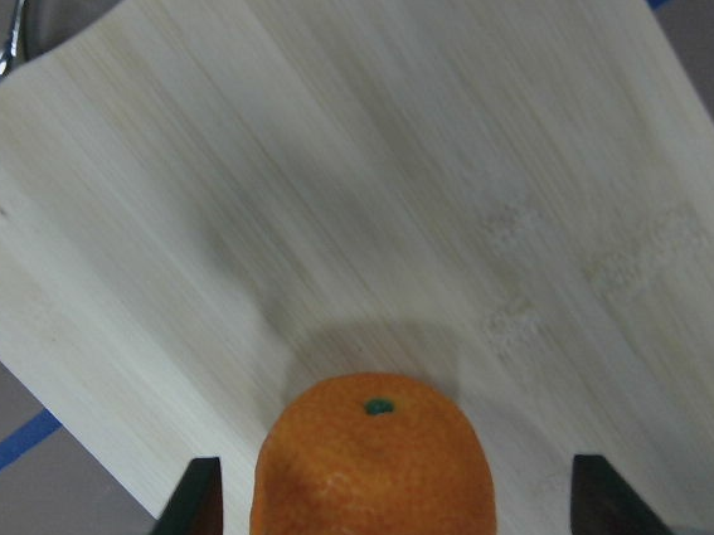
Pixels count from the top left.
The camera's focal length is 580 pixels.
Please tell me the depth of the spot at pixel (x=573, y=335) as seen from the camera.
roughly 18.5 cm
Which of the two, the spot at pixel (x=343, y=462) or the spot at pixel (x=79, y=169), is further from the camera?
the spot at pixel (x=79, y=169)
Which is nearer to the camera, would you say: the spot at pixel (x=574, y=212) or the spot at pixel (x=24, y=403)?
the spot at pixel (x=574, y=212)
